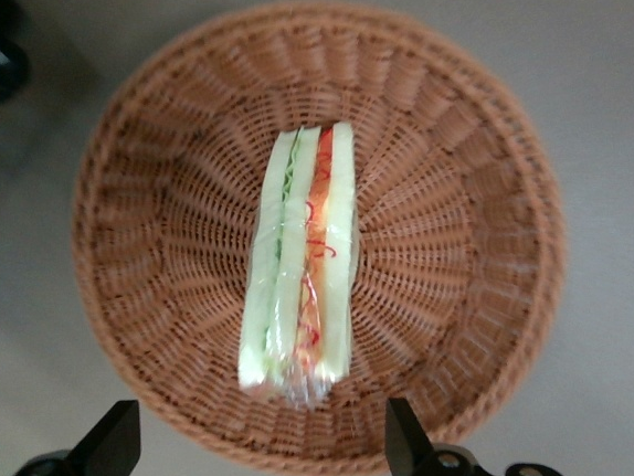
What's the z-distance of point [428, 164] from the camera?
About 27.8 centimeters.
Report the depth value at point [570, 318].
About 30.3 centimeters.
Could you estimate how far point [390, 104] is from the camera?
About 26.9 centimeters.
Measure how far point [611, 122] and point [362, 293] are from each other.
About 19.7 centimeters.
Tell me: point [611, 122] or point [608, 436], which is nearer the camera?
Point [611, 122].
